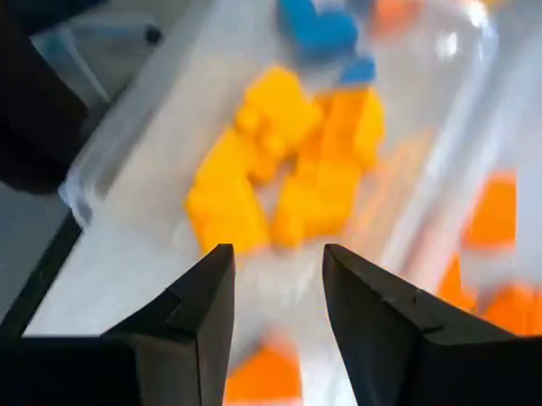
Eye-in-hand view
Suppose the orange block at (490, 232) stays put and the gripper edges left from the camera's view. Does the gap between them shrink?
A: no
B: yes
A: no
When the wrist drifts left in the image from above the orange block at (490, 232), is it going toward or away from the blue block at (360, 69)?
A: toward
B: away from
A: toward
Plotting raw top-origin pixel (x, y) centers on a standard y-up chart, which point sits nearer the chart's bottom, the orange block at (490, 232) or the blue block at (360, 69)?
A: the blue block
B: the orange block
A: the blue block
